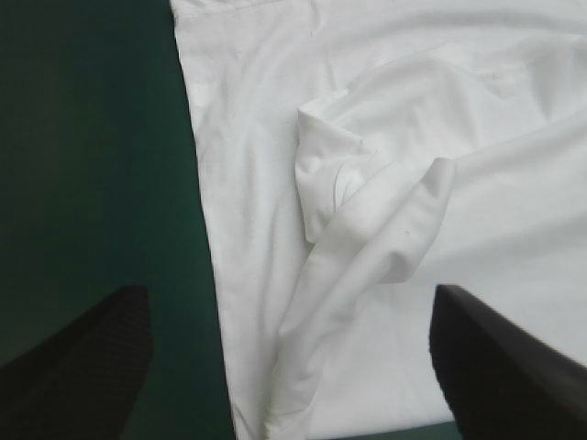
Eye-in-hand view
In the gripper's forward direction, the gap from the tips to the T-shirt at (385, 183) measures 20 cm.
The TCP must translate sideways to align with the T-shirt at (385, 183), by 7 cm to the right.
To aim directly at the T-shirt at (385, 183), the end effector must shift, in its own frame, down.
